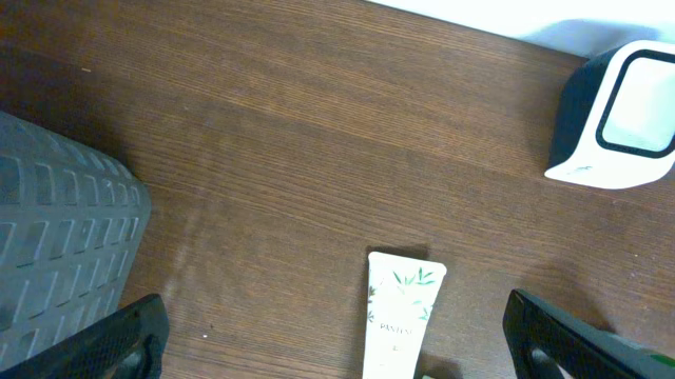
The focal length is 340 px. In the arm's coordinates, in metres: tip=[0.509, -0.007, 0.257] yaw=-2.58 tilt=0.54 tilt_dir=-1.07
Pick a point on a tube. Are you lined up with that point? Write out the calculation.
Tube: pixel (404, 278)
Going straight down, the gripper lands at: (328, 244)
Offset right in the image: about 0.075 m
Offset up in the image: about -0.032 m
Image right, in the arm's axes = (cos(yaw), sin(yaw)) = (cos(-2.58), sin(-2.58)) = (-0.846, -0.533)
Image up, in the arm's axes = (-sin(yaw), cos(yaw)) = (0.533, -0.846)
Move = offset right * image right + offset up * image up = 0.075 * (-0.846, -0.533) + (-0.032) * (0.533, -0.846) = (-0.081, -0.013) m
New position = tip + move = (0.509, -0.007) + (-0.081, -0.013) = (0.428, -0.020) m
Length of the move = sqrt((-0.081)^2 + (-0.013)^2) = 0.082 m
Lined up (within 0.02 m)? 0.082 >= 0.02, so no
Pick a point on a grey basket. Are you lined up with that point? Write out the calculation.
Grey basket: pixel (74, 198)
Going straight down, the gripper lands at: (328, 244)
Offset right in the image: about -0.162 m
Offset up in the image: about 0.037 m
Image right, in the arm's axes = (cos(yaw), sin(yaw)) = (cos(-2.58), sin(-2.58)) = (-0.846, -0.533)
Image up, in the arm's axes = (-sin(yaw), cos(yaw)) = (0.533, -0.846)
Move = offset right * image right + offset up * image up = -0.162 * (-0.846, -0.533) + 0.037 * (0.533, -0.846) = (0.157, 0.055) m
New position = tip + move = (0.509, -0.007) + (0.157, 0.055) = (0.666, 0.048) m
Length of the move = sqrt(0.157^2 + 0.055^2) = 0.166 m
Lined up (within 0.02 m)? 0.166 >= 0.02, so no
